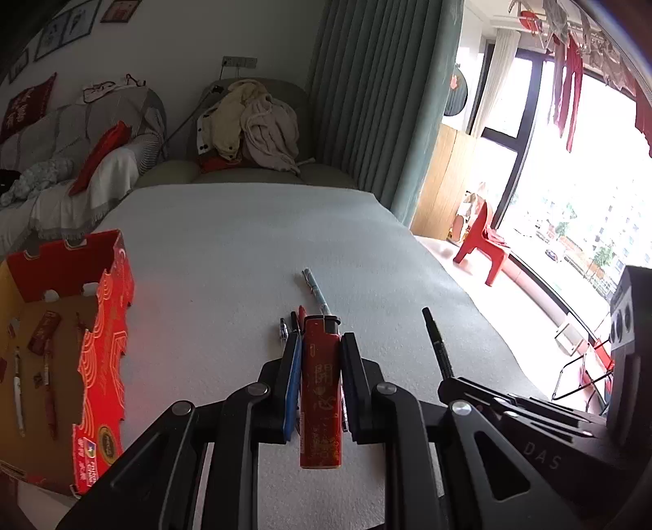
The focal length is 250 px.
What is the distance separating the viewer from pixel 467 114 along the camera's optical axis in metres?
1.72

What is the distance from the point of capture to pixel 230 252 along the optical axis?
1.290 feet

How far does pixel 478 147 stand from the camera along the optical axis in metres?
1.59

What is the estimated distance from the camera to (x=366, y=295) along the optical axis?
0.37 metres

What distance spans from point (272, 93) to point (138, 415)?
1.60 m

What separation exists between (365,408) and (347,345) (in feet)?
0.12

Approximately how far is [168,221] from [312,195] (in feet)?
1.24

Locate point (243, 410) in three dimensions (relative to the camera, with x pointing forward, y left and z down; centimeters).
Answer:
(6.7, 2.3, 4.0)

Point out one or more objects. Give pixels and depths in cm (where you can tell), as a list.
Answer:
- red cardboard box (97, 351)
- light blue pen (315, 292): 34.4 cm
- red lighter (320, 391): 10.5 cm
- red plastic chair (483, 245): 160.5 cm

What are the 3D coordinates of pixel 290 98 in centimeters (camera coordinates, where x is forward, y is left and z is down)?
(124.0, 17.2, -110.6)

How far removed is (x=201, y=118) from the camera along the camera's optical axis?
1075mm

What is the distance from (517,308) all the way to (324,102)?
2040 millimetres

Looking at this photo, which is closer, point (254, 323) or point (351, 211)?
point (254, 323)

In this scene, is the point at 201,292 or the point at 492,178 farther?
the point at 492,178

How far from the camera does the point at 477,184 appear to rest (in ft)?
6.21

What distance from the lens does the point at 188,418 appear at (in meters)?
0.06

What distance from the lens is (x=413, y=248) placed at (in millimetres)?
533

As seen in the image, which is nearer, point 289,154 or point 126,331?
point 126,331
